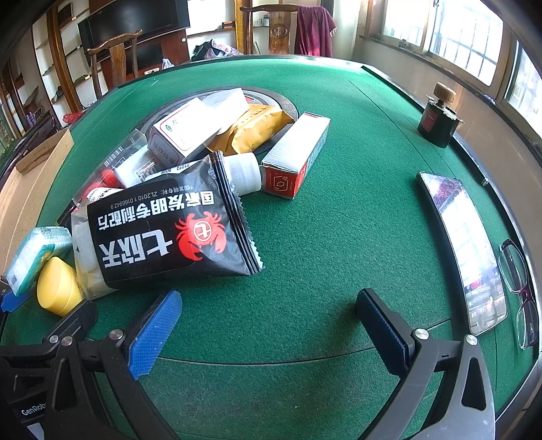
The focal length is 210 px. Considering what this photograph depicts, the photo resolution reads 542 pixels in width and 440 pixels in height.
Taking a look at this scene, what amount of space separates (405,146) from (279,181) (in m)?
0.186

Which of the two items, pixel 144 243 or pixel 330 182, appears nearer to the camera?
pixel 144 243

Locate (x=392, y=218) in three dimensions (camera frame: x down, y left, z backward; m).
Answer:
(-0.009, -0.098, -0.145)

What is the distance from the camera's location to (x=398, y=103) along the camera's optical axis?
29.7 cm

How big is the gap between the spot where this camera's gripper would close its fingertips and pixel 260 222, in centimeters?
4.4

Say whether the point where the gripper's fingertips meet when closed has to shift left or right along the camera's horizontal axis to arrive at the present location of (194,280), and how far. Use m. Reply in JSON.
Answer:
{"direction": "left", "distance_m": 0.047}

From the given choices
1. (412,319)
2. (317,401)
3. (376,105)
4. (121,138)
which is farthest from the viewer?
(376,105)

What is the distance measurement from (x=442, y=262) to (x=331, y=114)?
0.714 feet

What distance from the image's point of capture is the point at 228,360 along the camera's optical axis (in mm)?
95

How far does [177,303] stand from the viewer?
0.106 m

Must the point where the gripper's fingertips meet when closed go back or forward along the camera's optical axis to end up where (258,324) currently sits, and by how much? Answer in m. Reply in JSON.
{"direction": "back", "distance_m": 0.022}

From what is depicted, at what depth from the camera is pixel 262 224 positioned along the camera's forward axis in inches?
5.61

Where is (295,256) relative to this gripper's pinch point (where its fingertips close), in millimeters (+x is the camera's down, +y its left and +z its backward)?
(-20, -15, 0)

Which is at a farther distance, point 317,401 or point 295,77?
point 295,77

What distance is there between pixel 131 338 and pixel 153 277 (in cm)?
3.9

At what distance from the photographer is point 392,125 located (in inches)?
9.18

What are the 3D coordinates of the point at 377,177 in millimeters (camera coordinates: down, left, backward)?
(-47, -99, -169)

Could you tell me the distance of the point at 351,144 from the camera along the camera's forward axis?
0.198 m

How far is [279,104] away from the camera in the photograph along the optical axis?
0.247m

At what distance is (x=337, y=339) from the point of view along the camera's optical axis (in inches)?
3.95

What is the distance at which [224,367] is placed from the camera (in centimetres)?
9.3

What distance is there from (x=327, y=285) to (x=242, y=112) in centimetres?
15.5

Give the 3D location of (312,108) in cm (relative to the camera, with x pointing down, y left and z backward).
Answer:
(-16.2, -5.9, -24.3)

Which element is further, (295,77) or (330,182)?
(295,77)

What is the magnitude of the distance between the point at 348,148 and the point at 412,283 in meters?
0.143

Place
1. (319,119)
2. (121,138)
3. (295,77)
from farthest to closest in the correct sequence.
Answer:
(295,77), (121,138), (319,119)

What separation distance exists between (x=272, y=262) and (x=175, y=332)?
73 mm
